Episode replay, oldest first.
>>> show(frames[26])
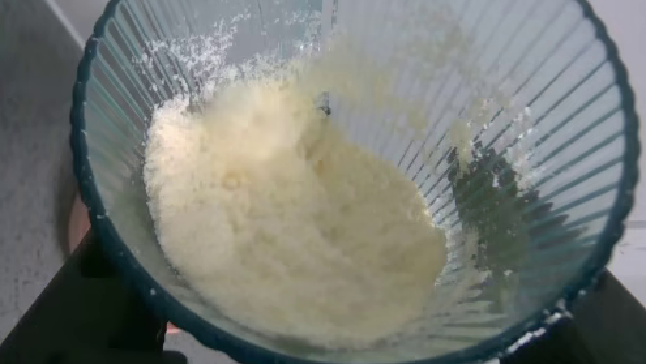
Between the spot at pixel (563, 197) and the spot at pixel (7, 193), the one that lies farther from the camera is the spot at pixel (7, 193).
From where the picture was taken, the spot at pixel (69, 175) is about 29.2 centimeters away.
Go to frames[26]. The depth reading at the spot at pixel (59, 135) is 28.3 centimeters.
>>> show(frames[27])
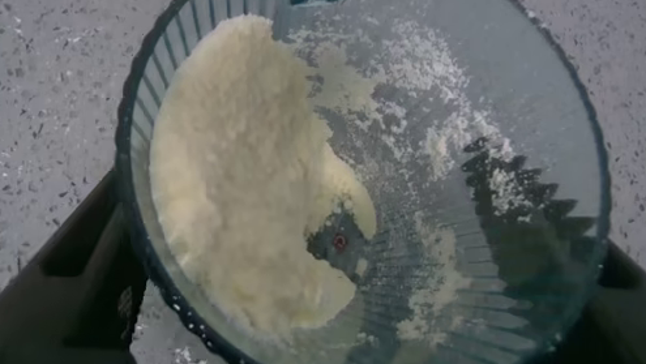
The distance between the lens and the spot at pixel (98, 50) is 17.4 centimeters.
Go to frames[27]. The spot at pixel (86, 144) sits 16.3 centimeters from the camera.
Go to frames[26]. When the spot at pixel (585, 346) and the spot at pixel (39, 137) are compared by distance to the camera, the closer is the spot at pixel (585, 346).
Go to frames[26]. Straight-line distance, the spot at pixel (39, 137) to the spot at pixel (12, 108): 2.6 centimeters.
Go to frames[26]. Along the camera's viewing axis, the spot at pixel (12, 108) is 25.0 centimeters out.
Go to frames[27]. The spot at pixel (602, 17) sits 24.2 centimeters from the camera.
